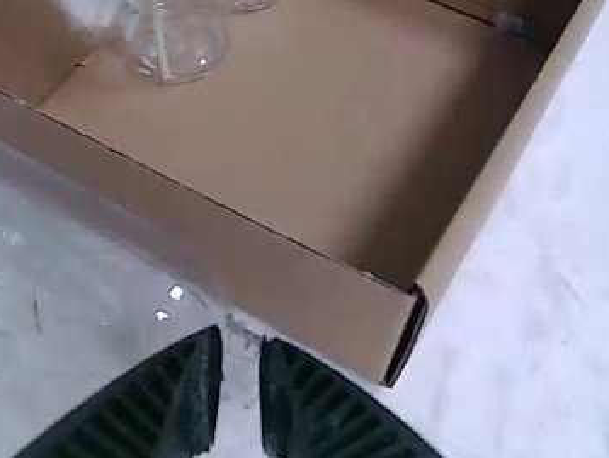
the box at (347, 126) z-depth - 26.9 cm
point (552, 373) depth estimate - 22.4 cm
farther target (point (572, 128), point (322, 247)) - point (572, 128)
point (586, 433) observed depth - 21.4 cm
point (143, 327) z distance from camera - 22.2 cm
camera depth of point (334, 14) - 30.0 cm
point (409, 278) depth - 23.7 cm
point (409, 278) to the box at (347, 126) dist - 6.3 cm
